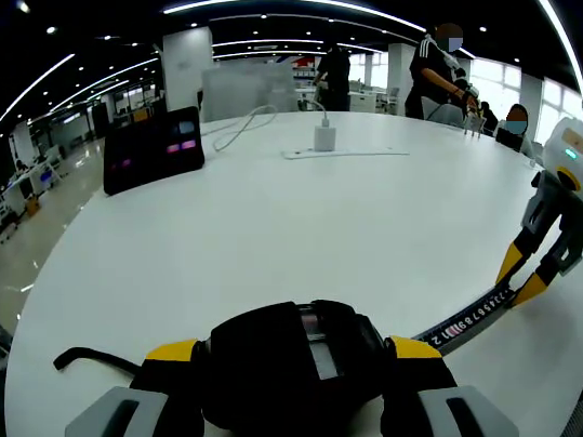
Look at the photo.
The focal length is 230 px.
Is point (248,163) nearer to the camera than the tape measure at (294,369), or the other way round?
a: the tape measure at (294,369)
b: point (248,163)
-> a: the tape measure at (294,369)
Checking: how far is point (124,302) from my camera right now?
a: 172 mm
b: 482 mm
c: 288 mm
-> a: 172 mm
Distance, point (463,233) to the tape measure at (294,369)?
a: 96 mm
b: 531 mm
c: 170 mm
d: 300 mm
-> d: 300 mm
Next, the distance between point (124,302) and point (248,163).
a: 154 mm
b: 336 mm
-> b: 336 mm
